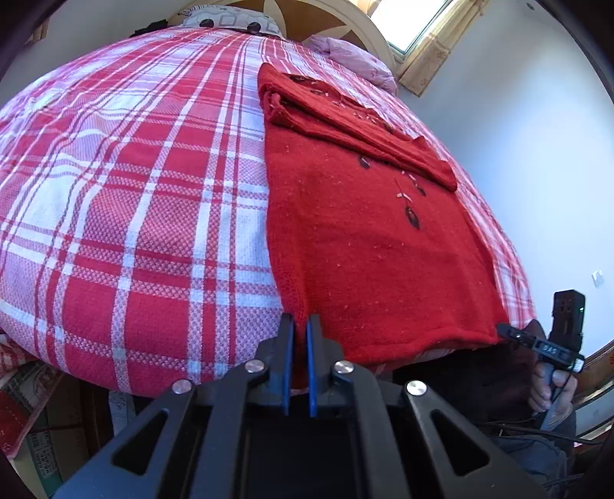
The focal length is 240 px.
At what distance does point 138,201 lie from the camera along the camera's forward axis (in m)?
0.118

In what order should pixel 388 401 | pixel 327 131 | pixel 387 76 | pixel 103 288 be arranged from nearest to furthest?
pixel 388 401, pixel 103 288, pixel 327 131, pixel 387 76

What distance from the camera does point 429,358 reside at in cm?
18.3

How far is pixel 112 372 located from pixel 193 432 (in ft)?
0.225

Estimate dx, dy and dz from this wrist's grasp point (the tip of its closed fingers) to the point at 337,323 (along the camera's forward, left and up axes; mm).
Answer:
(2, -22, -1)

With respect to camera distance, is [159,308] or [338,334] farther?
[338,334]

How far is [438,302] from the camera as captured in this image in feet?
0.605

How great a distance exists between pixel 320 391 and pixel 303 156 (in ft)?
0.627

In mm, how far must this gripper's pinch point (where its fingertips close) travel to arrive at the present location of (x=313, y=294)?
18

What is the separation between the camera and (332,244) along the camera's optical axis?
0.161 m

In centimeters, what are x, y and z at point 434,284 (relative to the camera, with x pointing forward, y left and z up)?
(19.5, -12.7, -2.1)

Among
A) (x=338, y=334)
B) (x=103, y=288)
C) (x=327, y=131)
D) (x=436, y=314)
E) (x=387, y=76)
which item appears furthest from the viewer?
(x=387, y=76)

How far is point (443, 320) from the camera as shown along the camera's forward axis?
17.5cm

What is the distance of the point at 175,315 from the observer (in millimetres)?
102

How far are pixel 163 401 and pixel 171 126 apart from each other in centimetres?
21.3

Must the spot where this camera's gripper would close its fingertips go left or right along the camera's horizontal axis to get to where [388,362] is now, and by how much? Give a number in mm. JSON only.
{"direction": "right", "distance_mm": 59}

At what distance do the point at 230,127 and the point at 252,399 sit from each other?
0.227 metres

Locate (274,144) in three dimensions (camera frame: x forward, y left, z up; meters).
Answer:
(0.195, 0.024, 0.107)

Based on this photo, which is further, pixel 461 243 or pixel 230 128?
pixel 461 243

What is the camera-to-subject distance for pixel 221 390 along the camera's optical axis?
0.200ft

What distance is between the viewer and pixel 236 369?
0.073 meters

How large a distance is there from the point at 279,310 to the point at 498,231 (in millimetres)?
709

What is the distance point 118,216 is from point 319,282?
0.425 feet

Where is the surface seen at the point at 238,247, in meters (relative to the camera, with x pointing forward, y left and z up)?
(0.133, 0.036, 0.008)

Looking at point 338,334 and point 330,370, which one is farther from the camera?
point 338,334

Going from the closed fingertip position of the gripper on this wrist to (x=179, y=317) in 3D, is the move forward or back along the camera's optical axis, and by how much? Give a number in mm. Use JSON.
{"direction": "back", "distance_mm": 28}

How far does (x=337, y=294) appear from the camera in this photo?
142 mm
